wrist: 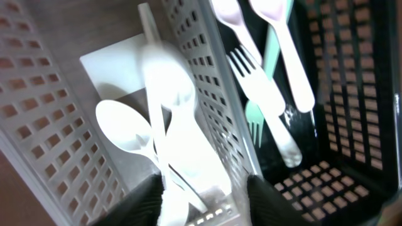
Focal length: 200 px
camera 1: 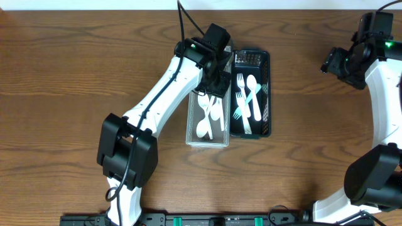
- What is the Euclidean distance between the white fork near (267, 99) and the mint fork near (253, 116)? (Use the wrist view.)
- Roughly 0.021 metres in a straight line.
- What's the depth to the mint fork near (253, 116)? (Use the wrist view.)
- Estimated at 0.205 metres.
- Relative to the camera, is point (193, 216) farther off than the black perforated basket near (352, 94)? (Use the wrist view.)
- Yes
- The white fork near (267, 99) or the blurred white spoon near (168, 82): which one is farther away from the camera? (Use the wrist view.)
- The white fork is farther.
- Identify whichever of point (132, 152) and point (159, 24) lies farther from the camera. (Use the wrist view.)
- I think point (132, 152).
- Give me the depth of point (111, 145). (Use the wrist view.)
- 0.201 metres from the camera.
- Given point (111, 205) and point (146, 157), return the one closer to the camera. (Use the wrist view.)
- That would be point (111, 205).
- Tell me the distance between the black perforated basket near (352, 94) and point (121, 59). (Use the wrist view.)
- Approximately 0.210 metres.
